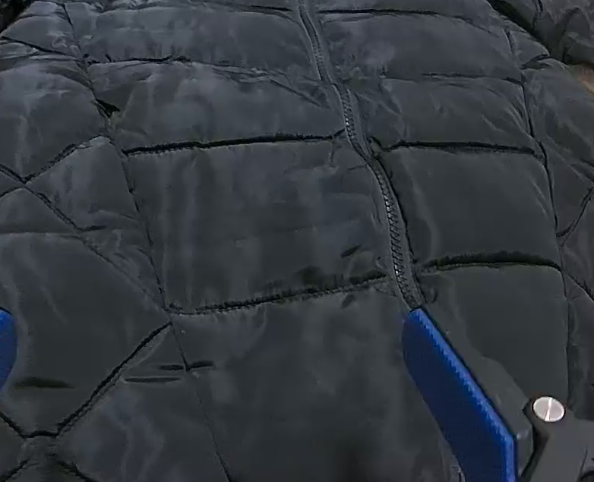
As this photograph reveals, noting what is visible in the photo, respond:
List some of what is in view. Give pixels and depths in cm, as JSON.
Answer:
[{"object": "black quilted hooded jacket", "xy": [254, 122], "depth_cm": 24.6}]

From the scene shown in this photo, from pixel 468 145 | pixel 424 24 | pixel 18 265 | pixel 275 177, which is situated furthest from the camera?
pixel 424 24

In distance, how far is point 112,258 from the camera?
19.8 cm

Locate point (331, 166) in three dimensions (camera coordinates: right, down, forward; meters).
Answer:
(0.018, -0.038, 0.240)

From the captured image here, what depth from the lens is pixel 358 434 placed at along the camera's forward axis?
186mm

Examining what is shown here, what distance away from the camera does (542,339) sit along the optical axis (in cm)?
22.3

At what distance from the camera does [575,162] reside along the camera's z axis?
29.1cm

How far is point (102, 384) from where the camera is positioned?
0.573 ft

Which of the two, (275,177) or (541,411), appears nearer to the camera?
(541,411)

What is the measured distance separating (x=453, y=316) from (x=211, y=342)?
0.374ft

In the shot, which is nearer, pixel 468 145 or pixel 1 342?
pixel 1 342

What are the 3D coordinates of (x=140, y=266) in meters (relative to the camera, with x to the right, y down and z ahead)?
(-0.070, 0.013, 0.204)

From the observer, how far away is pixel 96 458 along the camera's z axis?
0.515 ft

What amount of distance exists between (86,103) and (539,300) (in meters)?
0.273

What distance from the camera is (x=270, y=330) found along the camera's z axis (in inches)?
8.06

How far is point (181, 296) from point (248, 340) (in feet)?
0.118

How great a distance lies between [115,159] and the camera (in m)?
0.219

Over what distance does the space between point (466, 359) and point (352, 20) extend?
0.308 metres
